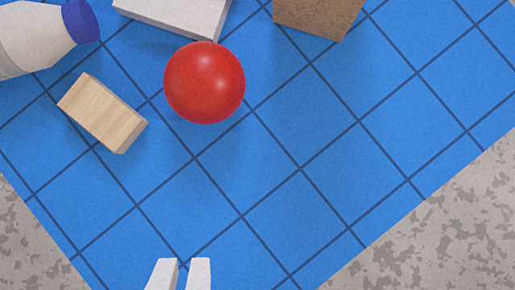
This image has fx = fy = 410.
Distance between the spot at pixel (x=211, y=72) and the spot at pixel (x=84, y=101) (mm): 105 millimetres
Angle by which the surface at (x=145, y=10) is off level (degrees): 1 degree
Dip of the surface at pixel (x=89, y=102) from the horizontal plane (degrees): 0 degrees
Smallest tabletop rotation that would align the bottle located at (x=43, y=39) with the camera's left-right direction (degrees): 15 degrees
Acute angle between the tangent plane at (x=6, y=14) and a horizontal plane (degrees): 22 degrees
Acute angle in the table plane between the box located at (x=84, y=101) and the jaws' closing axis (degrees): 40 degrees
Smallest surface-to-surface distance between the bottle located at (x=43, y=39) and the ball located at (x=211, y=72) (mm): 58 millimetres
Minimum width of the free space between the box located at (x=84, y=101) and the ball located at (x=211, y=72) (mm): 25 millimetres
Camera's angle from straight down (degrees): 3 degrees
